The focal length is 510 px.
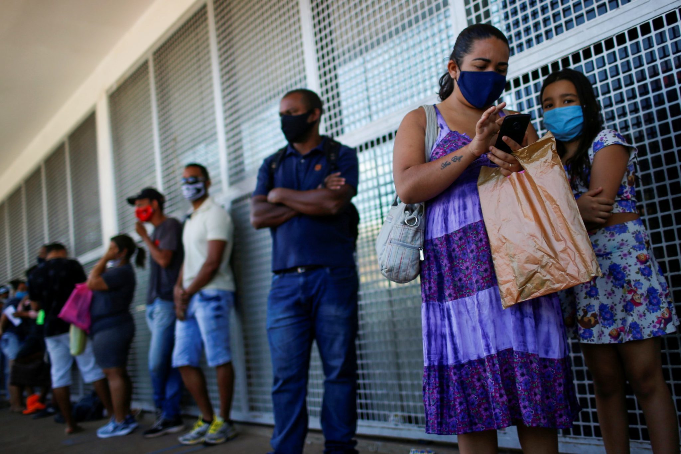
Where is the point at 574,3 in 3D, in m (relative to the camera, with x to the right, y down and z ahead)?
(1.03, -0.99, 2.24)

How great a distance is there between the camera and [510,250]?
1437 millimetres

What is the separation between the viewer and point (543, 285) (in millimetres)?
1399

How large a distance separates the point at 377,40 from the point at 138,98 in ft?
11.8

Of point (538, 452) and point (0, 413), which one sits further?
point (0, 413)

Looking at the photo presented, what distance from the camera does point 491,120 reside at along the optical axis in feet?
4.73

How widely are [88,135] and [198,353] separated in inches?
183

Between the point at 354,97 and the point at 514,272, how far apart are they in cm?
214

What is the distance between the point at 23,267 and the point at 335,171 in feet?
28.4

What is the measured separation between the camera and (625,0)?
2104 mm

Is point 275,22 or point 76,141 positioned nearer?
point 275,22

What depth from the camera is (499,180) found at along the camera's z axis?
1.51 metres

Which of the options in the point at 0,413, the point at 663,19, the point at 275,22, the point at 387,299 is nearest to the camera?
the point at 663,19

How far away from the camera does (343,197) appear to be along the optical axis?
2.56 m

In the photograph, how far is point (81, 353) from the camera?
4.80m

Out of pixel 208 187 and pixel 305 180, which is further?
pixel 208 187

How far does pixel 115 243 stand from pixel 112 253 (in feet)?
0.46

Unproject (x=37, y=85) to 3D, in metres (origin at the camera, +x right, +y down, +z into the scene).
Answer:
(-4.00, -1.86, 6.69)

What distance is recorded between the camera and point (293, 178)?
275 centimetres

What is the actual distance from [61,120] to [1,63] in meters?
1.74

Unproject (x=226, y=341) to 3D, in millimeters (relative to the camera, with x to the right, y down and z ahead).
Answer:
(-805, 806, 3578)

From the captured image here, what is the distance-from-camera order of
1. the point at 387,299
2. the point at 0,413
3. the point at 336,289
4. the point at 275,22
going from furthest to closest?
1. the point at 0,413
2. the point at 275,22
3. the point at 387,299
4. the point at 336,289

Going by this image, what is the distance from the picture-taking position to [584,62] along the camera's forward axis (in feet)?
7.26
